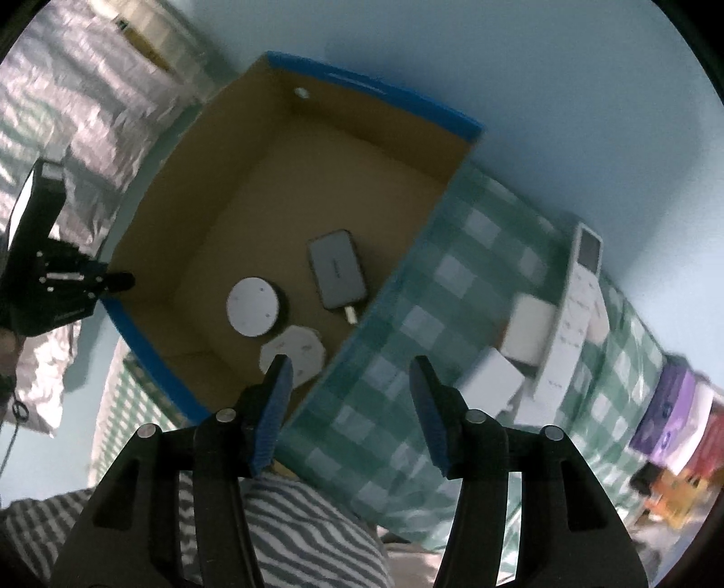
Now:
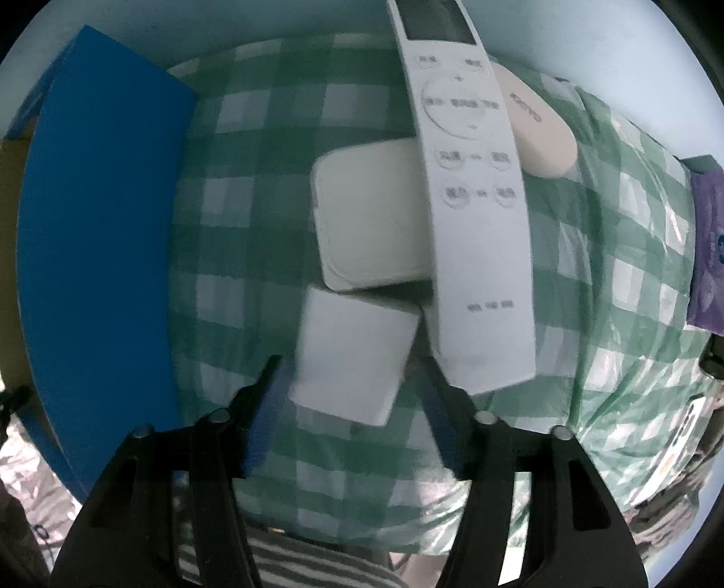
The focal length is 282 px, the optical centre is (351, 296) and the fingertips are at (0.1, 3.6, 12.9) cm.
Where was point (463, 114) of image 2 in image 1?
[578, 309]
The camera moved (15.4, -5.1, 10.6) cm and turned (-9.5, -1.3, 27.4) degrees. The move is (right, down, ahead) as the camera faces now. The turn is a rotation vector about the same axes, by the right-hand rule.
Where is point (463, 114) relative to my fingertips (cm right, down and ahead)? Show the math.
Match in image 1: (578, 309)
Lens distortion: too large to triangulate
Estimated depth ~ 8.7 cm
Right of the camera ~ 4.3 cm
Down from the camera ~ -7.1 cm
From the fingertips = (right, down, depth) - fingertips = (4.3, -7.1, 8.7) - (0.1, 3.6, 12.9) = (4.2, -10.7, -4.2) cm
If I closed now, would that point be between the fingertips? no
